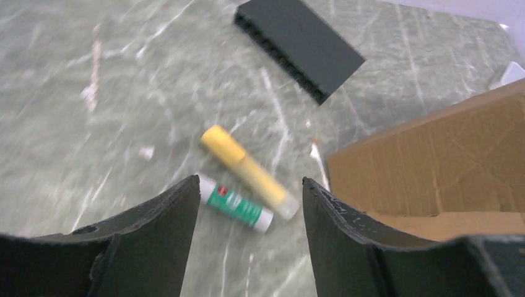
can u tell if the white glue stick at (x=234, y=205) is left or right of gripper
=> left
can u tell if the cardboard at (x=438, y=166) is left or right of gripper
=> right
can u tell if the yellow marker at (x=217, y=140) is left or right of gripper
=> left
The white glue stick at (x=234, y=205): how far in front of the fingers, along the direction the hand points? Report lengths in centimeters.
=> 3.0 cm
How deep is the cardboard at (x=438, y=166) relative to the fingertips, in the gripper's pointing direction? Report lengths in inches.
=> 1.3 in
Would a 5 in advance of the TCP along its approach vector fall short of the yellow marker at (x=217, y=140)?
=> no
